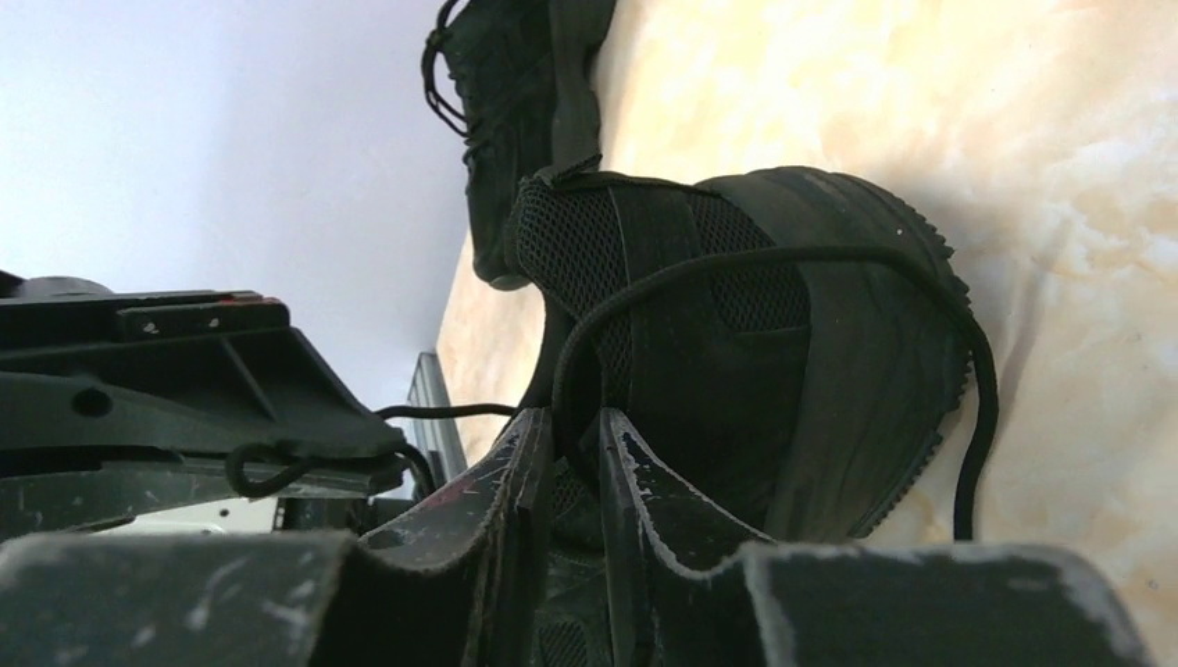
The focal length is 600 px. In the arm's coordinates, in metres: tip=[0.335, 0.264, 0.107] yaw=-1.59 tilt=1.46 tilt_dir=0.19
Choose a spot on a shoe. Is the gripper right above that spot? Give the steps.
Shoe: at (517, 47)
Going straight down, the gripper lands at: (838, 468)
Offset right in the picture ≈ -0.129 m
Offset up in the picture ≈ 0.299 m
Picture right, in the arm's axes = (cos(yaw), sin(yaw)) = (cos(-1.59), sin(-1.59)) = (-0.019, -1.000)
Picture up, in the arm's axes = (-sin(yaw), cos(yaw)) = (1.000, -0.019)
Move = offset right · picture right + offset up · picture up = -0.129 · (-0.019, -1.000) + 0.299 · (1.000, -0.019) = (0.301, 0.123) m
Goal = tip + move = (0.335, 0.264) + (0.301, 0.123) = (0.636, 0.387) m
Length of the move = √(0.301² + 0.123²) = 0.325 m
Lined up (within 0.02 m)? 0.325 ≥ 0.02, so no
